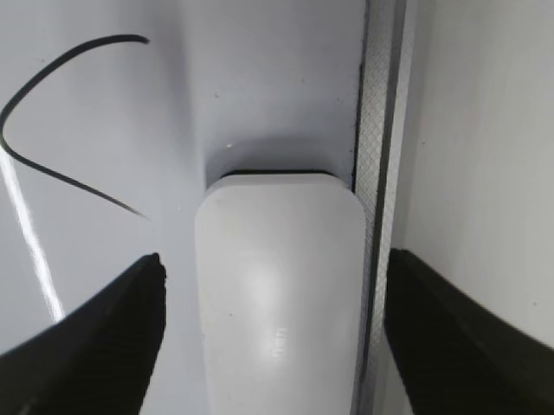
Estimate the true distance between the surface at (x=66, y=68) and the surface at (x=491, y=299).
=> roughly 220 mm
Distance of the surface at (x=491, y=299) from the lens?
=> roughly 217 mm
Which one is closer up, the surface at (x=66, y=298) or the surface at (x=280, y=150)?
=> the surface at (x=280, y=150)
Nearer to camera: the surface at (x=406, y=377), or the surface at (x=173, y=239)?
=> the surface at (x=406, y=377)
